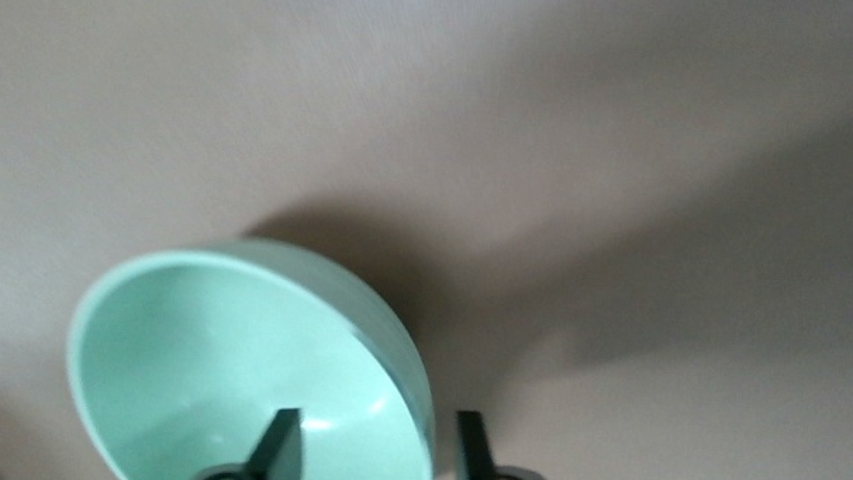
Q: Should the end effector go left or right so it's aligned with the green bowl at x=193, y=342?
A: The green bowl at x=193, y=342 is positioned to the gripper's left.
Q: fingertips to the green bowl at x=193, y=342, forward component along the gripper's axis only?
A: Along the gripper's pointing direction, the green bowl at x=193, y=342 lies ahead of the fingertips by 5.7 cm.
